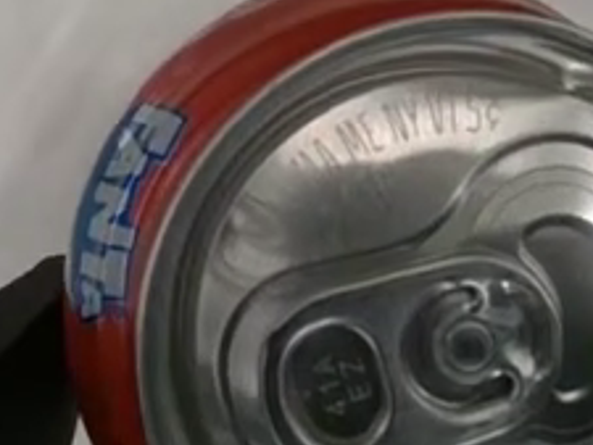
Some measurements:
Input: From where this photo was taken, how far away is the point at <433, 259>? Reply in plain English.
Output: The image puts the point at <433, 259> at a depth of 7.4 cm.
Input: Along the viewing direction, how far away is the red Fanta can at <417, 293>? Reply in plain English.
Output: From where the picture was taken, the red Fanta can at <417, 293> is about 7.4 cm away.
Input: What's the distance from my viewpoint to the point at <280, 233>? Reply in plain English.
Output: In camera coordinates, the point at <280, 233> has a depth of 7.1 cm.
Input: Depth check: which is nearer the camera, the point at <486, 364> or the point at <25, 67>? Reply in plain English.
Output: Measured from the camera, the closer of the point at <486, 364> and the point at <25, 67> is the point at <486, 364>.
